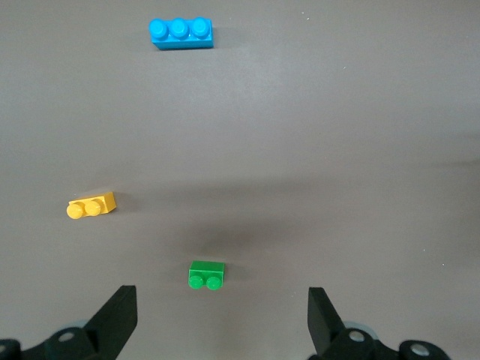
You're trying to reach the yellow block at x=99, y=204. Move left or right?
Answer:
Looks like left.
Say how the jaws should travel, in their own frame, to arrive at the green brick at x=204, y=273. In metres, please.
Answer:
It's 0.060 metres to the left, 0.133 metres down and 0.354 metres forward.
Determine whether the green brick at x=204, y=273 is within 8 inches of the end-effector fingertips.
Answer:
no
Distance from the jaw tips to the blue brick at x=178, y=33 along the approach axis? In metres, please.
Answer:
0.297 metres from the fingertips.
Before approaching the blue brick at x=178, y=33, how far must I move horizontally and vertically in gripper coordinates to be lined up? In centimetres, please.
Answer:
The in-plane displacement from the gripper axis to the blue brick at x=178, y=33 amounts to 8.6 centimetres to the left and 26.4 centimetres up.
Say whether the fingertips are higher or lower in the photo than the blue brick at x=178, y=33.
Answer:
In the photo, the fingertips appear lower than the blue brick at x=178, y=33.
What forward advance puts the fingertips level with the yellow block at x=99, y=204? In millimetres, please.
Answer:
Approximately 329 millimetres.
